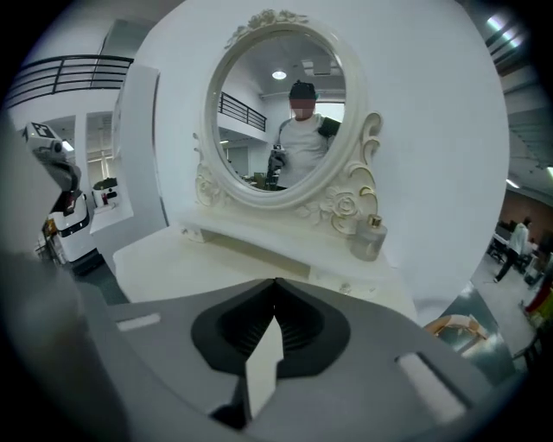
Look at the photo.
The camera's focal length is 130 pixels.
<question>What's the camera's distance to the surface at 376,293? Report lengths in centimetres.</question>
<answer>25.3 cm</answer>
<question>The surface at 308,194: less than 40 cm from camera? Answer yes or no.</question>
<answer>yes</answer>
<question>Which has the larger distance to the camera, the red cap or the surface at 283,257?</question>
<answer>no red cap in view</answer>
